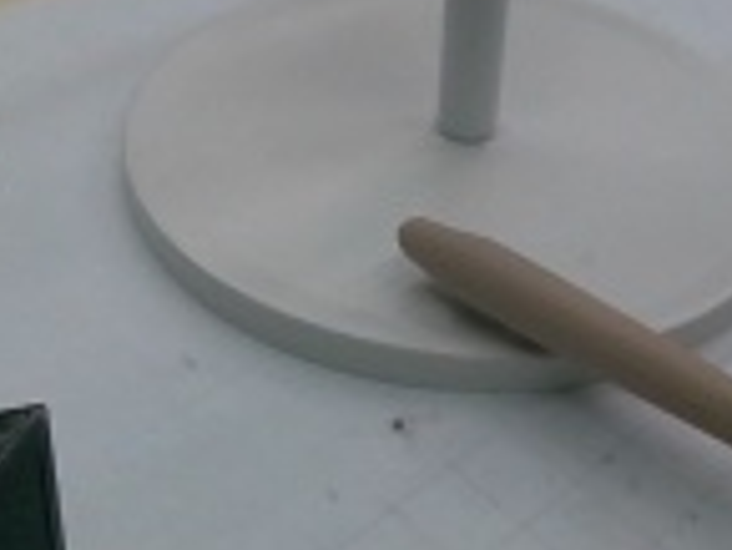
What's the depth of the spot at (350, 113) in this frame?
The camera is 14.0 inches from the spot at (350, 113).
At what distance from the camera does the spot at (330, 229) appear?
Maybe 12.3 inches.
Please determine how far apart the spot at (330, 229) and the spot at (724, 17) are.
Roughly 8.8 inches in a straight line.
Tell me the distance between the spot at (290, 426) and the spot at (729, 113).
Around 7.6 inches, point to point.
Which one is more in the foreground, the spot at (724, 17) or the spot at (265, 63)?
I'd say the spot at (265, 63).
Which object has the greater depth, the spot at (729, 113) or the spot at (108, 360)?
The spot at (729, 113) is the farther one.
